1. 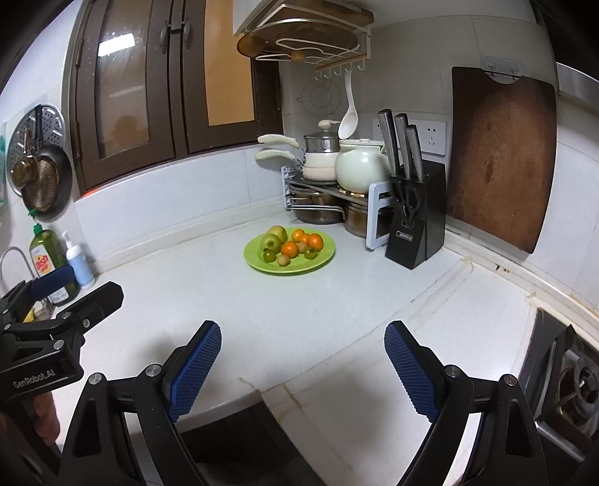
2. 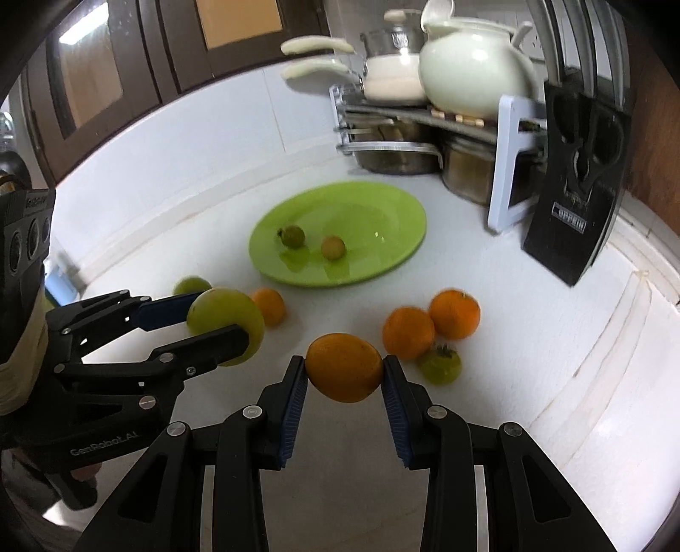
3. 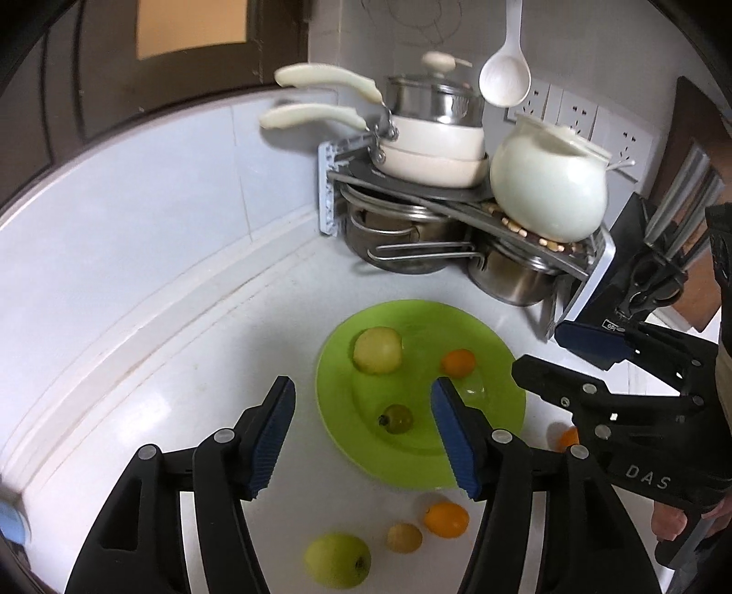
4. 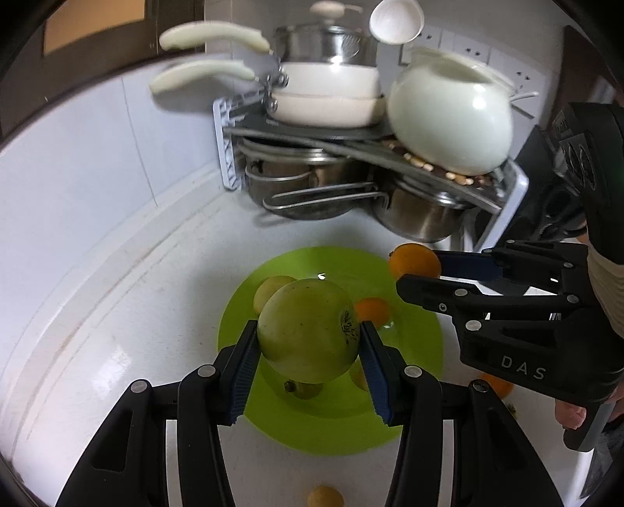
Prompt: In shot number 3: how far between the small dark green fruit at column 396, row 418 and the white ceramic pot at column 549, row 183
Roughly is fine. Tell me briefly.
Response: My estimate is 0.27 meters.

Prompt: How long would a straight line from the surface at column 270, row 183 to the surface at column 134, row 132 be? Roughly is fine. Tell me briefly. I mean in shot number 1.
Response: They're about 0.52 meters apart.

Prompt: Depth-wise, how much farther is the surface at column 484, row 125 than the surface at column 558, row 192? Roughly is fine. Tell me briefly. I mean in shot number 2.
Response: Around 0.04 meters deeper.

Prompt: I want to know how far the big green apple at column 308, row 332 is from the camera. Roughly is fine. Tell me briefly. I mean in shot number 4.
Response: 0.09 meters, roughly.

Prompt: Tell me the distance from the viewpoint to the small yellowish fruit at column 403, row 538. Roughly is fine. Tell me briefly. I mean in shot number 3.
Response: Roughly 0.16 meters.

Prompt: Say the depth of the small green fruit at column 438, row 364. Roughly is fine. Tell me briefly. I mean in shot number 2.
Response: 0.17 meters from the camera.

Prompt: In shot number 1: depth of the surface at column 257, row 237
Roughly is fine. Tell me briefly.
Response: That's 0.62 meters.

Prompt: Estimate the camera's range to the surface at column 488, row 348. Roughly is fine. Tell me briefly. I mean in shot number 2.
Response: Roughly 0.19 meters from the viewpoint.

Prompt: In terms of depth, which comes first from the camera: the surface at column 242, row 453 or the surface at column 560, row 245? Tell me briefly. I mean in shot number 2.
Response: The surface at column 242, row 453 sits closer.

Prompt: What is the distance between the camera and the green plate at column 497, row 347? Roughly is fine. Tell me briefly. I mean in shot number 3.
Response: About 0.30 meters.

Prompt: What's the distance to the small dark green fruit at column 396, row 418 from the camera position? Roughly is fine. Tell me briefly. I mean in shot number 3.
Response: About 0.23 meters.

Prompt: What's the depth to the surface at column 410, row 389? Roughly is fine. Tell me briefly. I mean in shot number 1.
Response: I'd say 0.08 meters.

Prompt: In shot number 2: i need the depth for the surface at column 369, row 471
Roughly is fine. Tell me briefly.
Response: Depth: 0.14 meters.

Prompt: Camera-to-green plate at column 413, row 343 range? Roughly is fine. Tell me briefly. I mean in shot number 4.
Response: Its depth is about 0.22 meters.

